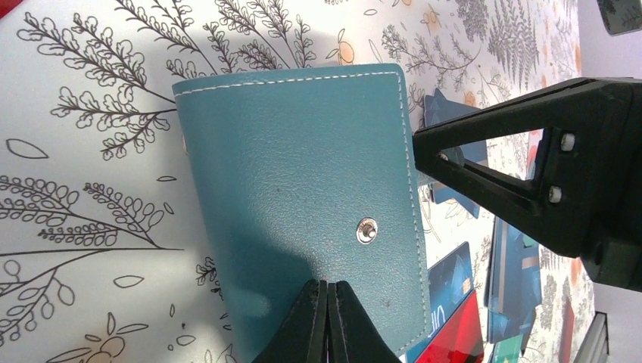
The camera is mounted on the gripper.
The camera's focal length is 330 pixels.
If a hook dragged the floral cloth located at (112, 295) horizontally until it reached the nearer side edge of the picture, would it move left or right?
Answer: left
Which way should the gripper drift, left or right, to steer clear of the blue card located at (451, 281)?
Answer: left
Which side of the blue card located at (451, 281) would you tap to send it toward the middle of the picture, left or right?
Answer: right
